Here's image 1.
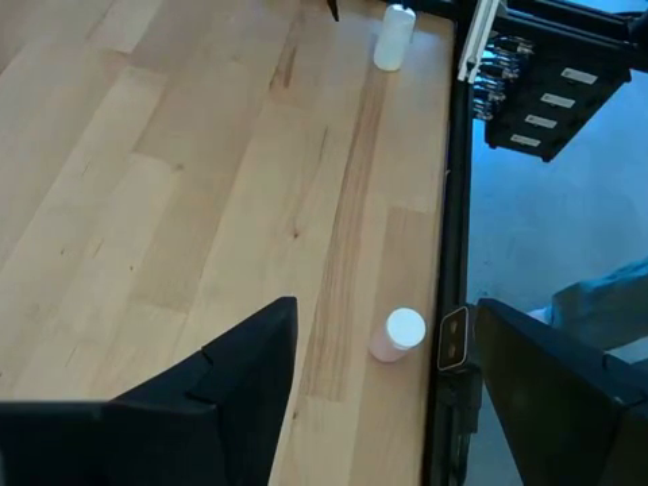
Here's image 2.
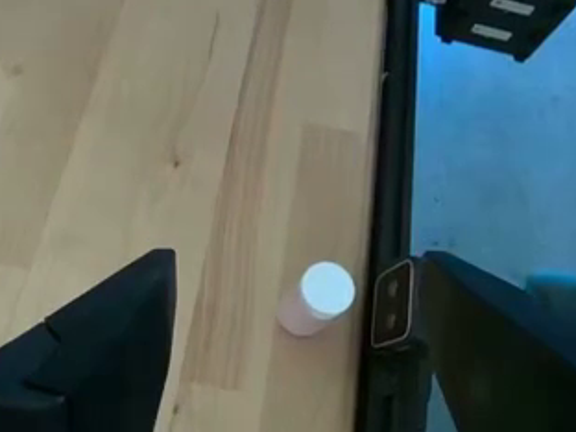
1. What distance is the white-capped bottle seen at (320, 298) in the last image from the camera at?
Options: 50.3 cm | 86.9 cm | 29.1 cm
29.1 cm
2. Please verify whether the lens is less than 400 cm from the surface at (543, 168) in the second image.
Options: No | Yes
Yes
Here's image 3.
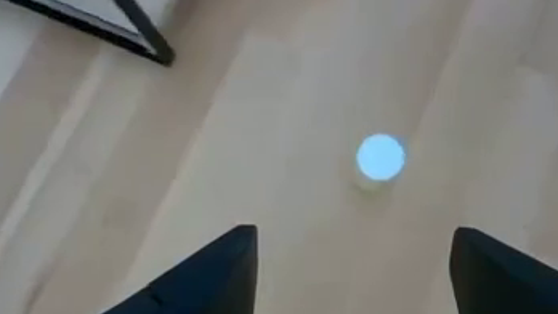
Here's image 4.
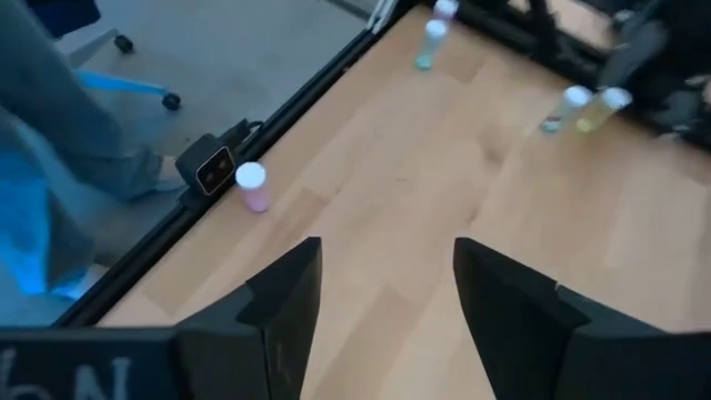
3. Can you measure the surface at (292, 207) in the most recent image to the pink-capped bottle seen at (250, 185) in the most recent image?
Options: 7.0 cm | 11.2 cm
7.0 cm
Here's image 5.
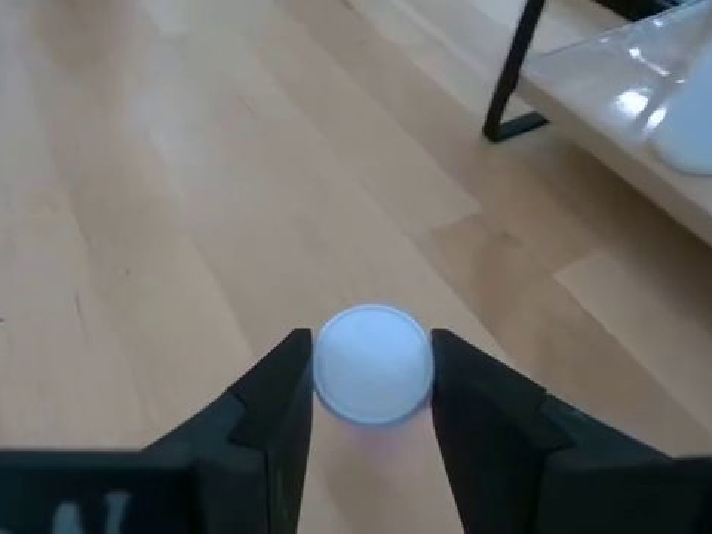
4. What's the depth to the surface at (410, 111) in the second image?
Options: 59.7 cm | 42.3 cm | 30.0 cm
42.3 cm
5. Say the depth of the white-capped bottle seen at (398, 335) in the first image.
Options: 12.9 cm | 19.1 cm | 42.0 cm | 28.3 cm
28.3 cm
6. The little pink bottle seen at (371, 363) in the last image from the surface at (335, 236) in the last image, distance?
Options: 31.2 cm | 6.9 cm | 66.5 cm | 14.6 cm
14.6 cm
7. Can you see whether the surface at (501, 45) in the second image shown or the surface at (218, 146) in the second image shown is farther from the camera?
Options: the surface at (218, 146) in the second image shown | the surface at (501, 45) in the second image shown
the surface at (501, 45) in the second image shown
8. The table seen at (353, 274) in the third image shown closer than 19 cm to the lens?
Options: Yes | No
No
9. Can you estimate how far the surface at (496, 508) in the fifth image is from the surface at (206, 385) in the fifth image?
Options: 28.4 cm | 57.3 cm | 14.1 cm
14.1 cm
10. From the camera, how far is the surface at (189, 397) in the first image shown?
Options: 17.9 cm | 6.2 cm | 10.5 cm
6.2 cm
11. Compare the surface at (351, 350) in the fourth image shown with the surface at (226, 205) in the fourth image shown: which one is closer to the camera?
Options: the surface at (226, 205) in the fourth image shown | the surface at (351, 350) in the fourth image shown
the surface at (351, 350) in the fourth image shown
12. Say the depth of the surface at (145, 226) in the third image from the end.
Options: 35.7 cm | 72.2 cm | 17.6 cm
35.7 cm
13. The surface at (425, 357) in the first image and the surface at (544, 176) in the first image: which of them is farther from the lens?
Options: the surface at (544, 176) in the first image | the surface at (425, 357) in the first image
the surface at (544, 176) in the first image
